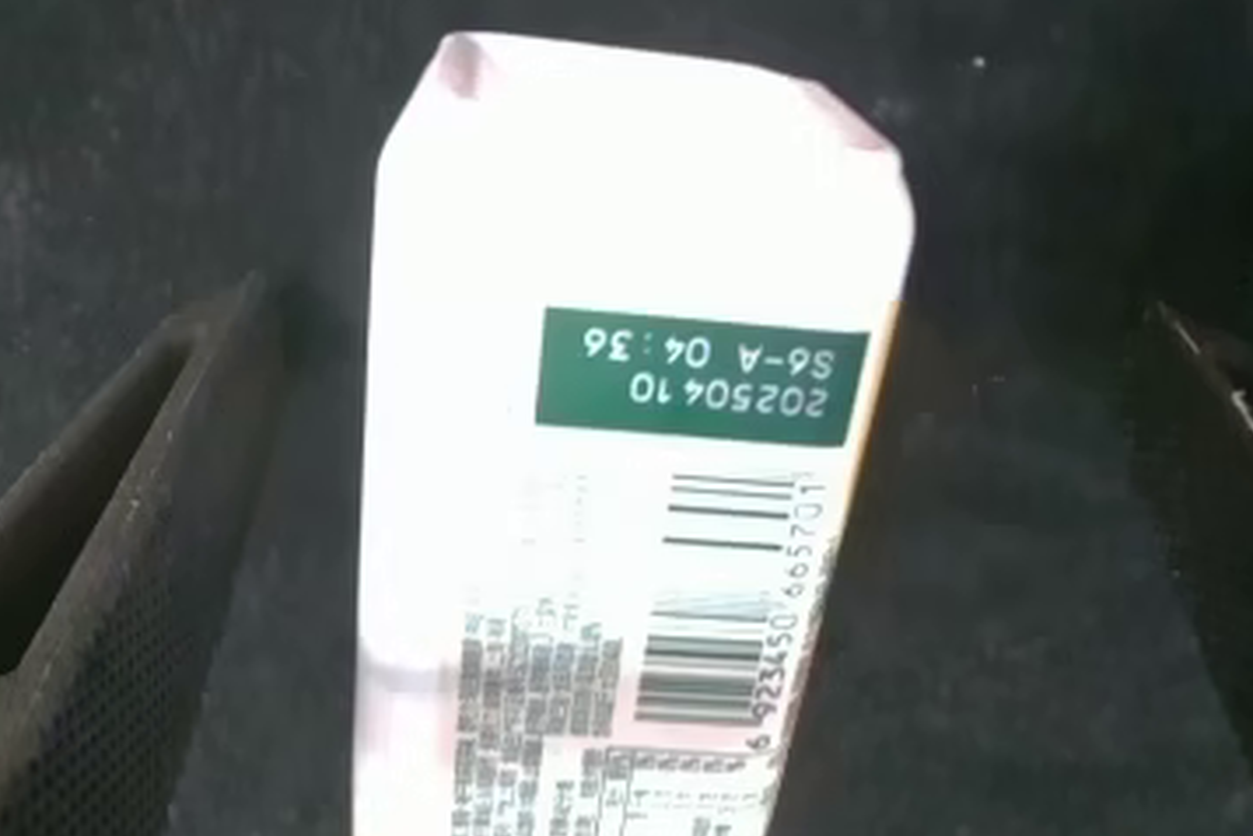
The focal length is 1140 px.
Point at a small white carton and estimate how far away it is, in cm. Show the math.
Pixel: (628, 533)
Edge pixels: (363, 473), (852, 498)
Span in the image = sqrt((852 - 363)^2 + (498 - 473)^2) = 490 px
Real span ≈ 3.9 cm
Distance = focal length * real span / span in the image = 1140 * 3.9 / 490 = 9.1 cm
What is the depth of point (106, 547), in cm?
8.6
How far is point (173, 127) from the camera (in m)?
0.111
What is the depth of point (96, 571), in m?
0.084
